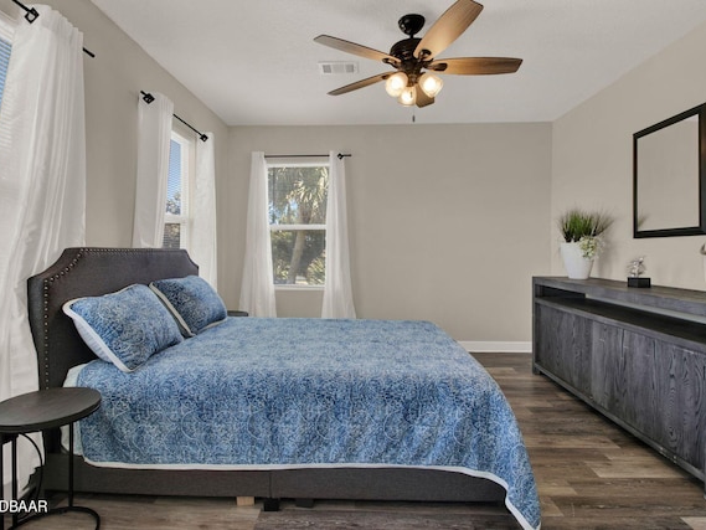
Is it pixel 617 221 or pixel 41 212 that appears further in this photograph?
pixel 617 221

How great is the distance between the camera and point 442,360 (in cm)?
203

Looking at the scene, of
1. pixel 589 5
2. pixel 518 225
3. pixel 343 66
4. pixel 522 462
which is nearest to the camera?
pixel 522 462

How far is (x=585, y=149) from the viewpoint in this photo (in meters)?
3.97

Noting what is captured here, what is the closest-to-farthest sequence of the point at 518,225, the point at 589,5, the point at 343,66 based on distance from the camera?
the point at 589,5, the point at 343,66, the point at 518,225

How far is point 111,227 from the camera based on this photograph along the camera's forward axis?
104 inches

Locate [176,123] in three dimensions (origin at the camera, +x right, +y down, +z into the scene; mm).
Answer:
(-1516, -1215, 3486)

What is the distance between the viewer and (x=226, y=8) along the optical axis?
2396 mm

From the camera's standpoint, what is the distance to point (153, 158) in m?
2.88

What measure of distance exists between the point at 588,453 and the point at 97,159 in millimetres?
3429

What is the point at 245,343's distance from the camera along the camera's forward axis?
2.40 meters

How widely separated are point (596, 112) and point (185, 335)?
13.0 ft

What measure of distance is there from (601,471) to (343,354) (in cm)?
152

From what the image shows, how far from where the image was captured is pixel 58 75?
6.42 ft

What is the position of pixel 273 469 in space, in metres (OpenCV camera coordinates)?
(-0.35, 0.90, 1.79)

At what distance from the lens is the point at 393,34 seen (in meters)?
2.67

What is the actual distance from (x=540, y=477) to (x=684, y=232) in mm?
1896

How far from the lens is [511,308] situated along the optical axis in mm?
4625

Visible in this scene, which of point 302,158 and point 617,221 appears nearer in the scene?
point 617,221

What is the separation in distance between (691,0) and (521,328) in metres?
3.18

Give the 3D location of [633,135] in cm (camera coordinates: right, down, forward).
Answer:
(222, -102, 328)

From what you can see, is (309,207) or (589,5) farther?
(309,207)

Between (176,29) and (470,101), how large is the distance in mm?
2576
